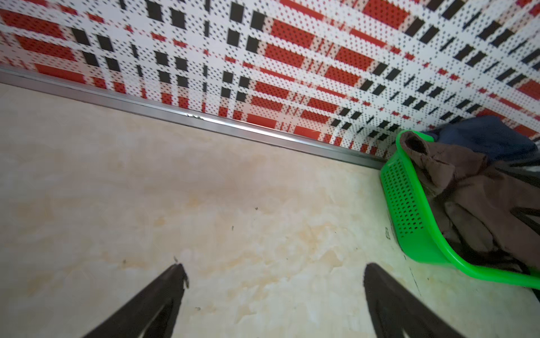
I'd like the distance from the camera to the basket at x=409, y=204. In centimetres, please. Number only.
33.9

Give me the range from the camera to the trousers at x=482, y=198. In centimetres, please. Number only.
33.8

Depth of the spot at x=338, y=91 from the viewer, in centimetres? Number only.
38.0

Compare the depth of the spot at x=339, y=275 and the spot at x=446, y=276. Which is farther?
spot at x=446, y=276

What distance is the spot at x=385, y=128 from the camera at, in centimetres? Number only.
46.4

